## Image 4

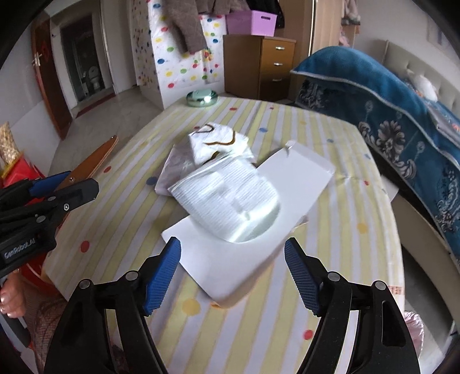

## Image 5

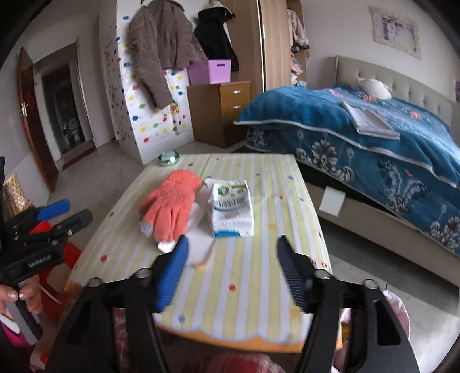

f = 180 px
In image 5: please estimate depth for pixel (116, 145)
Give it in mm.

approx. 2119mm

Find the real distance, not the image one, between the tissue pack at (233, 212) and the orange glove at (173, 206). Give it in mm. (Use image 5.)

approx. 100mm

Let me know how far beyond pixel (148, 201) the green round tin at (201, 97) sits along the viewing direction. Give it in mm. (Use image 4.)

approx. 142mm

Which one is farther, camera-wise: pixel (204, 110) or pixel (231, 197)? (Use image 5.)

pixel (204, 110)

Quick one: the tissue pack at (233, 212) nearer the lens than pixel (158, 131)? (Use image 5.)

yes

